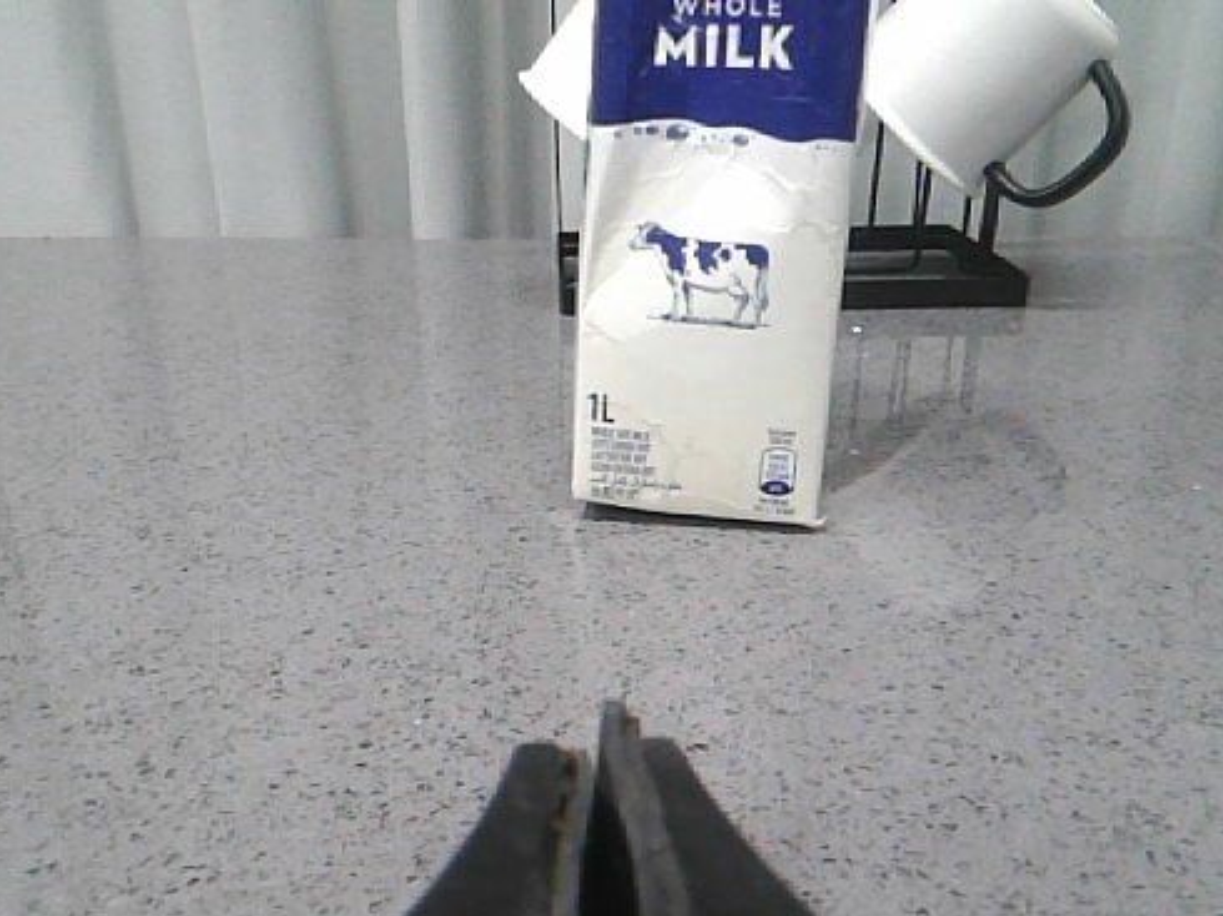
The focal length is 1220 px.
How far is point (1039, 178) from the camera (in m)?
0.76
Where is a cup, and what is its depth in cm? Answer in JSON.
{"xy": [967, 76], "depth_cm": 52.3}
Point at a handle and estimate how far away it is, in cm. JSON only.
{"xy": [1039, 198], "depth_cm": 55.1}
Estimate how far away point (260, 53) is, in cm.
72.3
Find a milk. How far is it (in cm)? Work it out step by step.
Position in the image: (722, 98)
Edge pixels: (583, 244), (842, 263)
Size in the image = √((842 - 583)² + (263 - 244)²) = 260 px
Actual size ≈ 7.1 cm
Distance = focal length · actual size / size in the image = 1220 · 7.1 / 260 = 33.3 cm
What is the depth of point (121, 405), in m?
0.48
